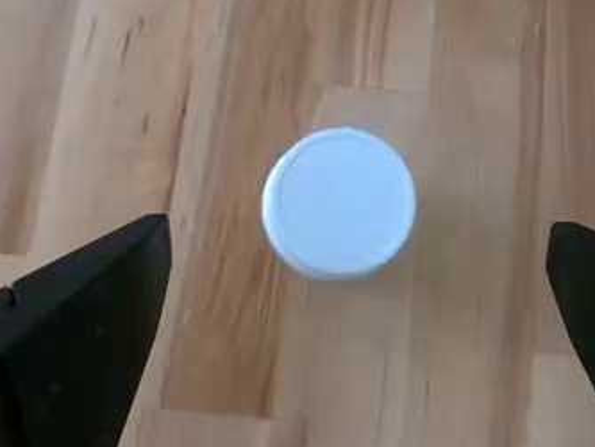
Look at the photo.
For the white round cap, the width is 3.7 centimeters.
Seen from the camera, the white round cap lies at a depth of 13.8 centimeters.
